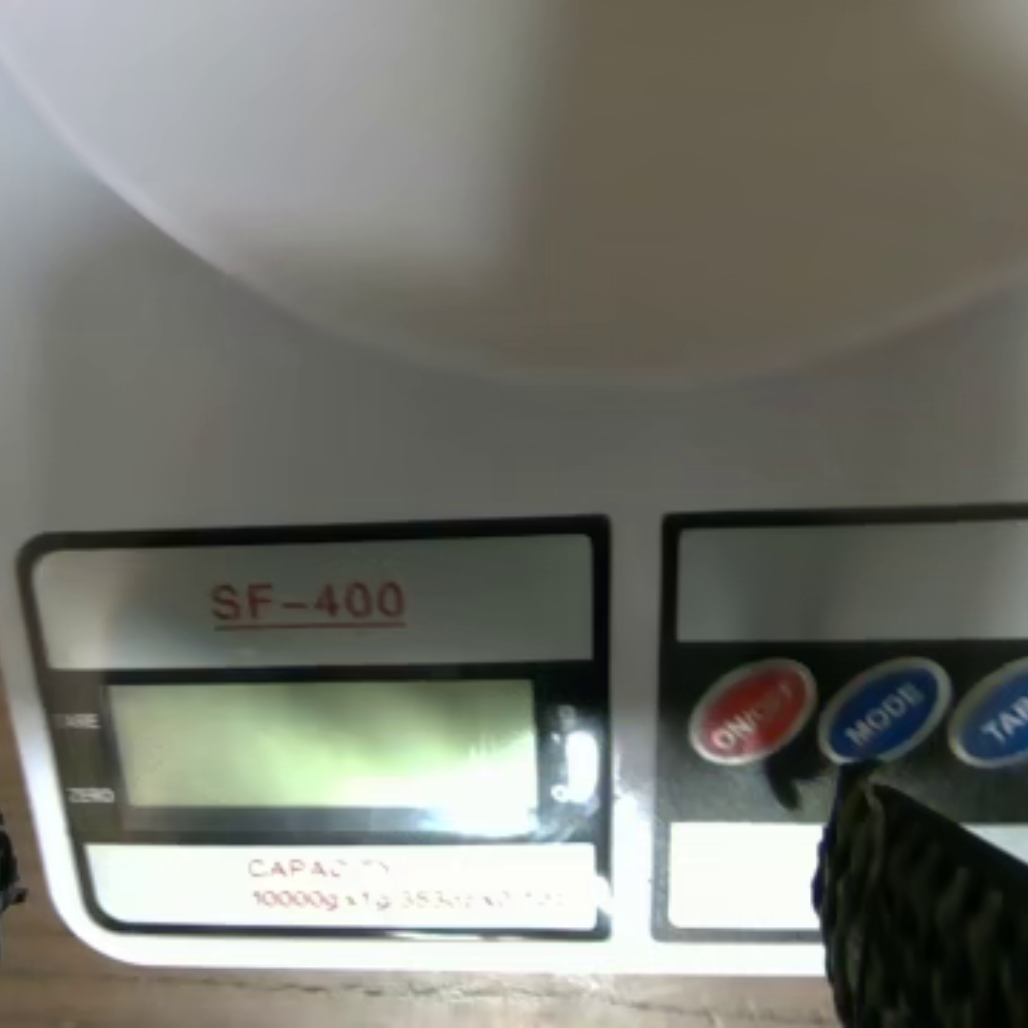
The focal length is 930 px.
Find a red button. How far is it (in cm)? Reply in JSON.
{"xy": [755, 709], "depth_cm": 10.5}
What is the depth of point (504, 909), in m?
0.115
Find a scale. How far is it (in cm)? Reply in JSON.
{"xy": [501, 546], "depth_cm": 10.2}
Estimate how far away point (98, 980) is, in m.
0.139
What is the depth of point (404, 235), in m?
0.086
